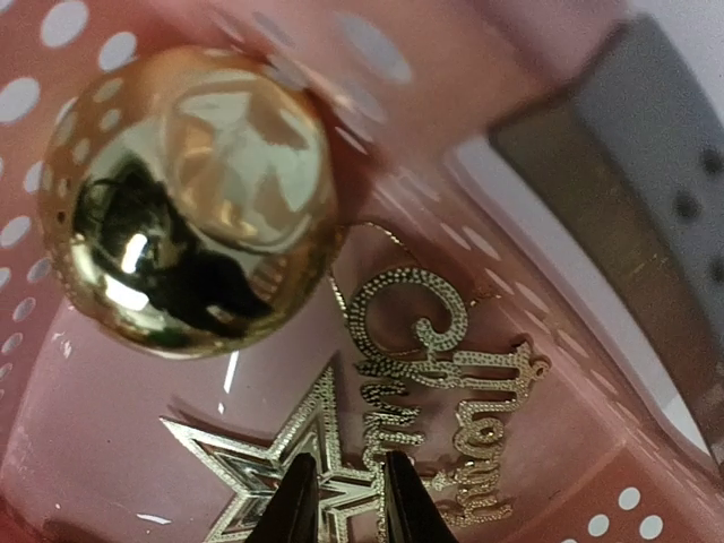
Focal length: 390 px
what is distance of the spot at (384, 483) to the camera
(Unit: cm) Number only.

11.5

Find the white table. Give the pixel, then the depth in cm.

not in the image

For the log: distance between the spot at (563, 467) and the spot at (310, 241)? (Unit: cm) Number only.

12.5

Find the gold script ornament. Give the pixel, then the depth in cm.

(453, 373), 10.7cm

